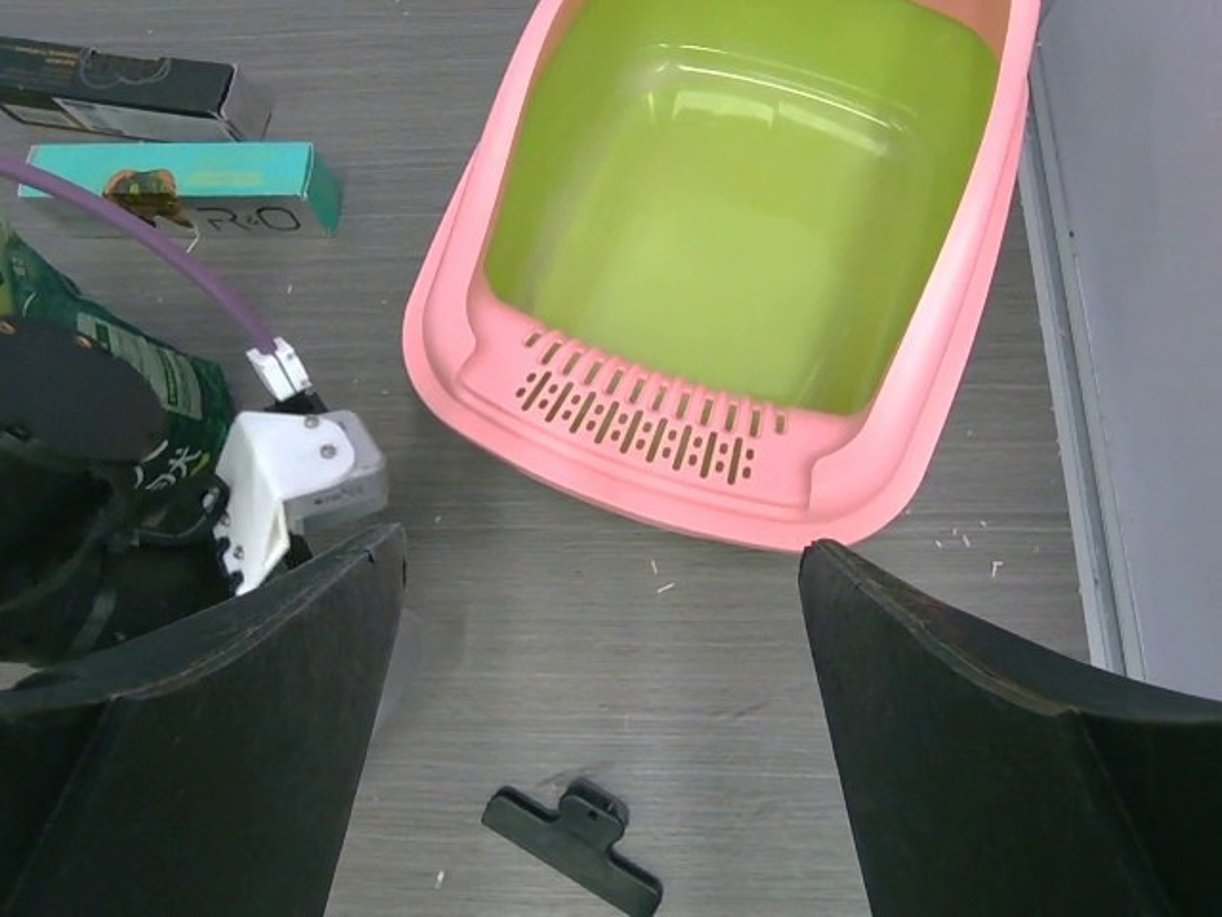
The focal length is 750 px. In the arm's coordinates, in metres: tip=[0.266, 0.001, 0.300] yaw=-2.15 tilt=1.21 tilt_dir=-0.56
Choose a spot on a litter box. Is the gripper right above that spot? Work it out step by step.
Litter box: pixel (697, 300)
Spot straight below the gripper: (633, 656)
Gap right in the picture ≈ 0.042 m
Gap up in the picture ≈ 0.220 m
Picture right, in the arm's axes = (cos(yaw), sin(yaw)) = (cos(-2.15), sin(-2.15)) = (-0.547, -0.837)
Picture up, in the arm's axes = (-sin(yaw), cos(yaw)) = (0.837, -0.547)
Move = gap right × picture right + gap up × picture up = 0.042 × (-0.547, -0.837) + 0.220 × (0.837, -0.547) = (0.161, -0.155) m
New position = tip + move = (0.266, 0.001) + (0.161, -0.155) = (0.427, -0.154) m
Length of the move = √(0.161² + (-0.155)²) = 0.223 m
Lined up (within 0.02 m)? 0.223 ≥ 0.02, so no
